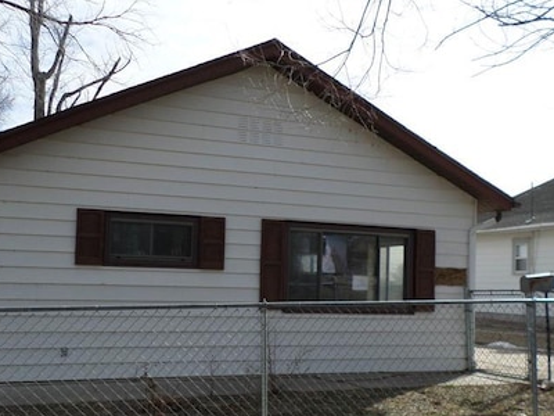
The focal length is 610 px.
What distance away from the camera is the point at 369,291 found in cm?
964

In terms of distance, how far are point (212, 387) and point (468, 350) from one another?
450 centimetres

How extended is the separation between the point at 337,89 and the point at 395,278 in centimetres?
317

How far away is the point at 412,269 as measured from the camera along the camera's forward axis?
32.2ft

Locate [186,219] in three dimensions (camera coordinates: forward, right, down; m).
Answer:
(8.55, -1.27, 0.17)

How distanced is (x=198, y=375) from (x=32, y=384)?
215cm

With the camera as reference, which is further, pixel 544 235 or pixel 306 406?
pixel 544 235

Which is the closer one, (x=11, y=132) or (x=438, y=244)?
(x=11, y=132)

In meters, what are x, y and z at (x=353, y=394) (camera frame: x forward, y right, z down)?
(7.70, 0.97, 2.36)

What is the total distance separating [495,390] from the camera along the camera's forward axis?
8.26 m

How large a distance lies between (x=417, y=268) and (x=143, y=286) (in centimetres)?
431

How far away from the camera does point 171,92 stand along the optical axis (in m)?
8.51

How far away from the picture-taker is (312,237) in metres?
9.31

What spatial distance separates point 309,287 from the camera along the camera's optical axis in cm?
920

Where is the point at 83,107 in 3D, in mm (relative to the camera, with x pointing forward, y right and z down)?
(7804, -2463, -1277)

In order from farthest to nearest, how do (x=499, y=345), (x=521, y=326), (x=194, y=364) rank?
(x=521, y=326)
(x=499, y=345)
(x=194, y=364)

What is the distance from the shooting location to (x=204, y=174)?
28.5 ft

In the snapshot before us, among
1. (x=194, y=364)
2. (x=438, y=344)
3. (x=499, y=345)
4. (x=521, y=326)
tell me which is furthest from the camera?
(x=521, y=326)

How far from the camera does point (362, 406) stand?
7049mm

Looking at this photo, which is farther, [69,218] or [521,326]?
[521,326]

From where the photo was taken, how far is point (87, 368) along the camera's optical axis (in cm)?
776

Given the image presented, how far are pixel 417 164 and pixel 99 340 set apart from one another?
5.58 m

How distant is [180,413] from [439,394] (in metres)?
3.45
